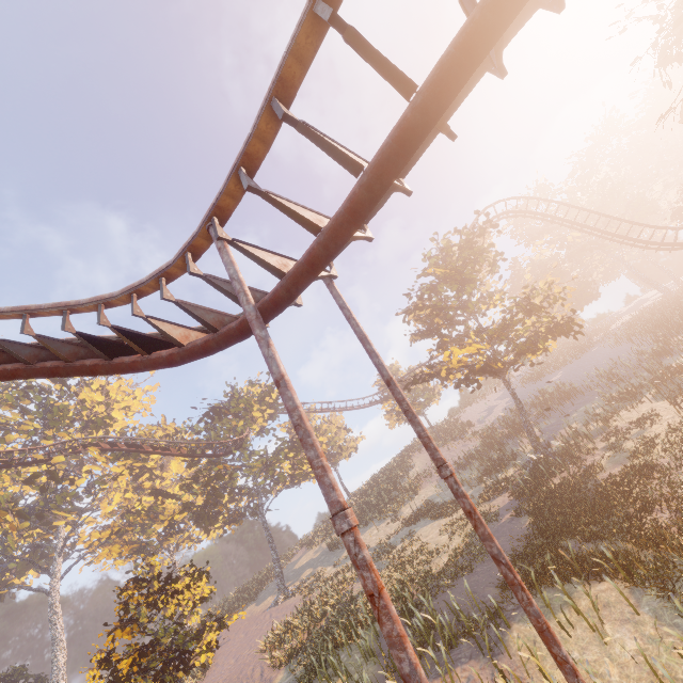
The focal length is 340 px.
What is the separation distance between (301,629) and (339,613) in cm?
225

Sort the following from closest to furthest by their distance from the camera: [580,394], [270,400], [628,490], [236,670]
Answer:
[628,490] → [236,670] → [580,394] → [270,400]

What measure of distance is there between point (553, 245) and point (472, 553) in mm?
51939

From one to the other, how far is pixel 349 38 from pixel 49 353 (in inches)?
319

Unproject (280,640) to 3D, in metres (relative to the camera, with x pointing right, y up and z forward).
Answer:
(-3.59, -17.49, 19.95)

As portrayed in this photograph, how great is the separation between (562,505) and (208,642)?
16318 millimetres

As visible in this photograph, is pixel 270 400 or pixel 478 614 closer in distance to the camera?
pixel 478 614

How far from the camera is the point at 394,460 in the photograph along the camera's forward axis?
161ft

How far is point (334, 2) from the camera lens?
3229 mm

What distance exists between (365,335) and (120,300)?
4101mm

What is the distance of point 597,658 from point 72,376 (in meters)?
13.7

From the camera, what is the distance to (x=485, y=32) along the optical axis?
3.08m

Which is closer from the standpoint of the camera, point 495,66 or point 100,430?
point 495,66

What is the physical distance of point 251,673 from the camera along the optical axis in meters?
18.4

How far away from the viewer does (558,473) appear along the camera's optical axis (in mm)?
17750

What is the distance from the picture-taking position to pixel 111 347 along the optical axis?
6.68m

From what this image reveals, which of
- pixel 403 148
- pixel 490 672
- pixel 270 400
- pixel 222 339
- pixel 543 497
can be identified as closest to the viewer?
pixel 403 148

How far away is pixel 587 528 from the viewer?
12.6m

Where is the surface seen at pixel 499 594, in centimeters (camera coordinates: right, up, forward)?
(529, -847, 1141)

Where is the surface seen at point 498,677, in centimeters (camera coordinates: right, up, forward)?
(387, -826, 841)

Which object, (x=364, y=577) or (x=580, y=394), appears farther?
(x=580, y=394)

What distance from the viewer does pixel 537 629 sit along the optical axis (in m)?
3.62

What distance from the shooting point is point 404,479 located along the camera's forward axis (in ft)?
133
